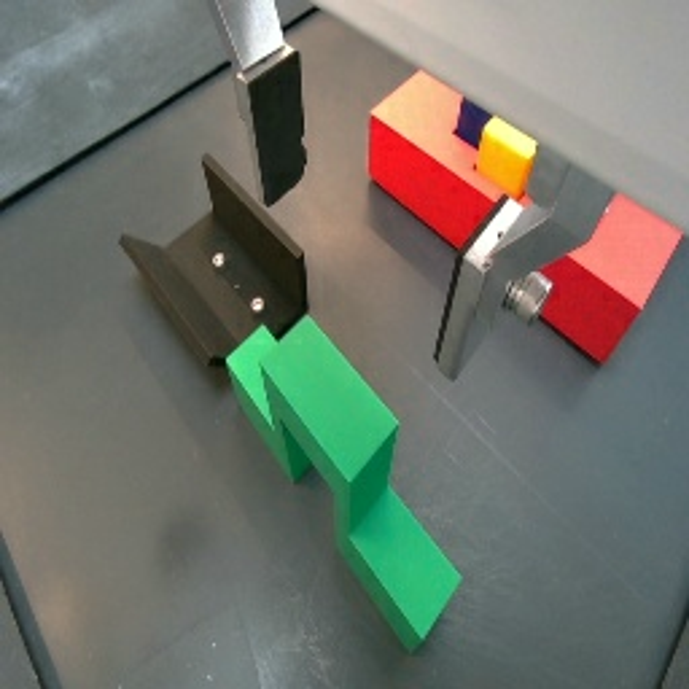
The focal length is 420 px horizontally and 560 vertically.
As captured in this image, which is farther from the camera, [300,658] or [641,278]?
[641,278]

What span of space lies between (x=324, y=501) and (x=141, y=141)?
1.132 ft

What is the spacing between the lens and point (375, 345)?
31.8cm

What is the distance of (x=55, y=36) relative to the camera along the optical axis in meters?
0.405

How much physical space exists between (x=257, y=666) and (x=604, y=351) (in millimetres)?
274

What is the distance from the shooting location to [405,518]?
21.8cm

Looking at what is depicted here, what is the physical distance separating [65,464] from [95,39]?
330 millimetres

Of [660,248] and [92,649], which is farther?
[660,248]

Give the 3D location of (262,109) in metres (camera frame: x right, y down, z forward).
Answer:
(-0.027, -0.064, 0.151)

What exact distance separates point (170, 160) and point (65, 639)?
0.319 meters

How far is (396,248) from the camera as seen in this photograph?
0.359 meters

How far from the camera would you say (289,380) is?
0.190 metres

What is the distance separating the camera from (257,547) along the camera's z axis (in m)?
0.256

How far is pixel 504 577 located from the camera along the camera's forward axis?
0.807 ft

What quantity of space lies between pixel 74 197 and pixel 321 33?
319 millimetres

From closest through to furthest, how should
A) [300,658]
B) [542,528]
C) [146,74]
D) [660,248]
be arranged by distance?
[300,658] < [542,528] < [660,248] < [146,74]

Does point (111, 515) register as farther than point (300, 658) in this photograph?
Yes

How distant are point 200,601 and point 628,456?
281 mm

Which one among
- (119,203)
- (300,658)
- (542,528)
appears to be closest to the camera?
(300,658)

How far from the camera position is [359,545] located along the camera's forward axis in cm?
21.3

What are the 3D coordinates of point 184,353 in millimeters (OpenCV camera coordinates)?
(-116, 6, 318)

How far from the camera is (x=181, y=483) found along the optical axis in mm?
275

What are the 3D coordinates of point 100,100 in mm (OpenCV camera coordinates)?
(-240, -186, 423)
